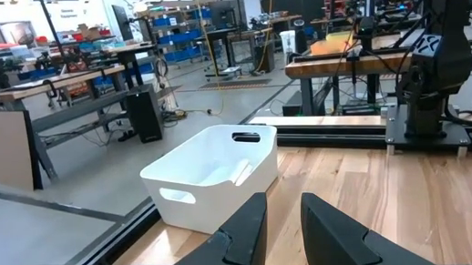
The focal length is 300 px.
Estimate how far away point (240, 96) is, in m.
4.488
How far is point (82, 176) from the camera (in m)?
2.807
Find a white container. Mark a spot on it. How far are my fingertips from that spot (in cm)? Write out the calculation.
Where the fingertips would meet: pixel (287, 207), depth ≈ 11.0 cm
White container: pixel (216, 190), depth ≈ 35.1 cm
Ahead = object depth − fingertip depth = 35.1 − 11.0 = 24.1 cm
Right of the fingertips ≈ -6.1 cm
Down from the fingertips ≈ 2.3 cm
Distance = √(ahead² + right² + down²) = √(24.1² + (-6.1)² + 2.3²) = 25.0 cm
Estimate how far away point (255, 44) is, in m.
5.560
